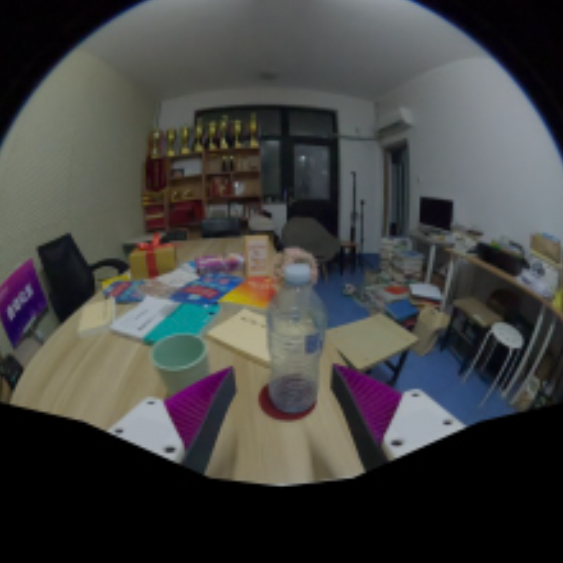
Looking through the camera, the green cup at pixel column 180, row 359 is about 12.3 inches away.
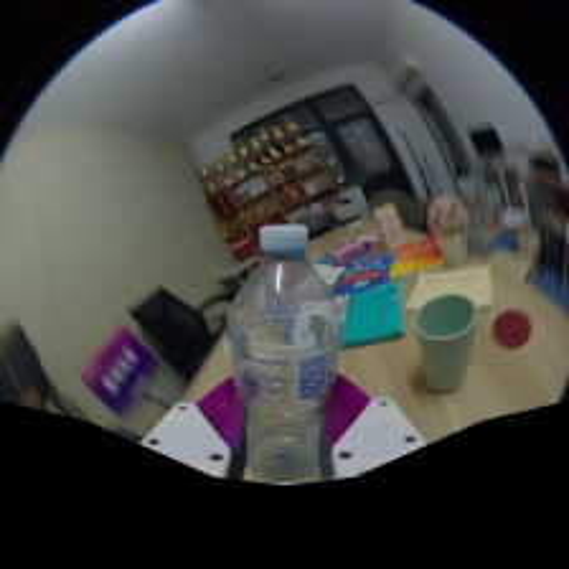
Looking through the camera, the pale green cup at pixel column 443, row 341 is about 7.0 inches away.
